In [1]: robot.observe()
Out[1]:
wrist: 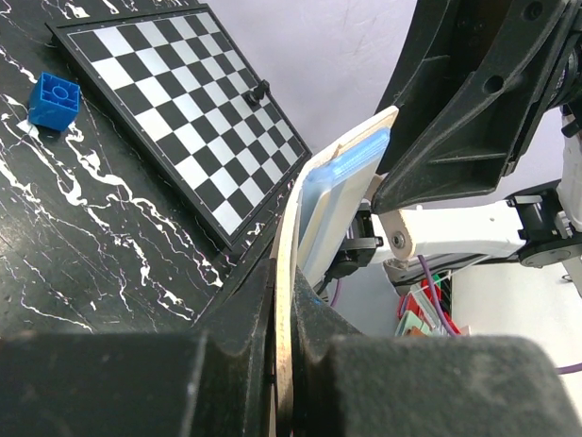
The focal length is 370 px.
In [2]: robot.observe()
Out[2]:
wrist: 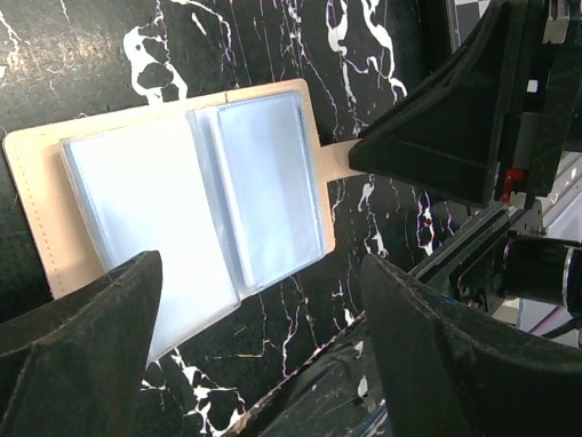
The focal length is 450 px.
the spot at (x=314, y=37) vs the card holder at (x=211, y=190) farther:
the spot at (x=314, y=37)
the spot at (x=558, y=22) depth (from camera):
6.2 in
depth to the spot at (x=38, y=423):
2.6 in
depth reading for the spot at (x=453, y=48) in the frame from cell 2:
12.9 in
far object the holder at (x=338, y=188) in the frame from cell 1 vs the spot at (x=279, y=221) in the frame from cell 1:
the spot at (x=279, y=221) in the frame from cell 1
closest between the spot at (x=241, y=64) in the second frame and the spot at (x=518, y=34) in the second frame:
the spot at (x=518, y=34) in the second frame
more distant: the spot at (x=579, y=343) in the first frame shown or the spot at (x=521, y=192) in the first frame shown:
the spot at (x=579, y=343) in the first frame shown
